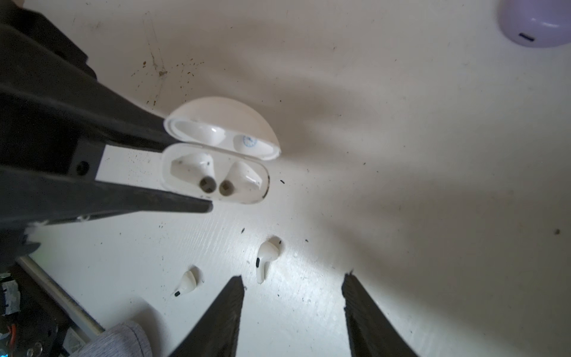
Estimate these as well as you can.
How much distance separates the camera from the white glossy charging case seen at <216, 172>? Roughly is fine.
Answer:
The depth of the white glossy charging case seen at <216, 172> is 9 centimeters.
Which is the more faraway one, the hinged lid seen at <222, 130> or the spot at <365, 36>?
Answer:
Looking at the hinged lid seen at <222, 130> and the spot at <365, 36>, the one further back is the spot at <365, 36>.
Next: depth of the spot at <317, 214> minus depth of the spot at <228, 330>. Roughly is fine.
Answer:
In this image, the spot at <317, 214> is behind the spot at <228, 330> by roughly 8 centimeters.
